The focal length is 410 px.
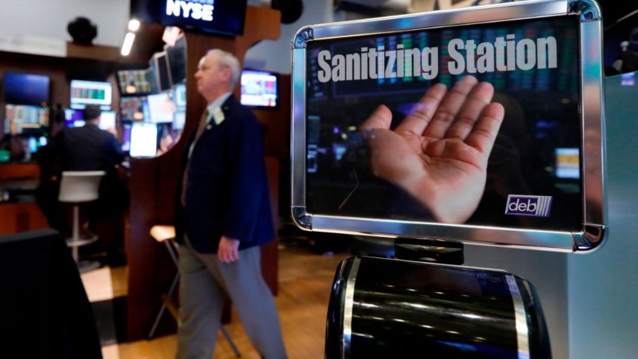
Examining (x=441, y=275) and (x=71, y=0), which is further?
(x=71, y=0)

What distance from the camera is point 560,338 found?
0.97m

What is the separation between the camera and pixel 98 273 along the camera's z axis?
12.8ft

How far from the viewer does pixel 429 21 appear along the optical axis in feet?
2.18

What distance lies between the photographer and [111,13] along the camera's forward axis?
19.1 ft

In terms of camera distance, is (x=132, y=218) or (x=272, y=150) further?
(x=272, y=150)

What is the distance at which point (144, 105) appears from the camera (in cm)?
467

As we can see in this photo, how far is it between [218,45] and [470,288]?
2471mm

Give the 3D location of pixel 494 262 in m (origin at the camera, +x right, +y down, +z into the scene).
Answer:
(0.50, 0.24, 1.15)

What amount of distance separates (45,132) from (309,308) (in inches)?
174

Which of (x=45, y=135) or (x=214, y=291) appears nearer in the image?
(x=214, y=291)

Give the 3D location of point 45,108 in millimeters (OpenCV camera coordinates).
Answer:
(-3495, -906, 5257)

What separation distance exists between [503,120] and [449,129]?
8 centimetres

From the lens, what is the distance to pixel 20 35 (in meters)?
5.06

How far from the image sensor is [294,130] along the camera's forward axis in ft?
2.52

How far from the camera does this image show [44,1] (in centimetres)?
550

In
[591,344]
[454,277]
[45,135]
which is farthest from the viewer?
[45,135]

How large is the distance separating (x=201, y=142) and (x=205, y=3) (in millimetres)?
1177

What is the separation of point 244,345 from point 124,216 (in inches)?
82.1

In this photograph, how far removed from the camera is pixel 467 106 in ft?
2.17

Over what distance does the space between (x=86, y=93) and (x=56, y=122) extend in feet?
1.77

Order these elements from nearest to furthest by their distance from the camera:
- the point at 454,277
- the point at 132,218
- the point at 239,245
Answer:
the point at 454,277, the point at 239,245, the point at 132,218

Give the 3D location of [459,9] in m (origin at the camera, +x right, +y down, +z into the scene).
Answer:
(0.23, -0.27, 0.65)
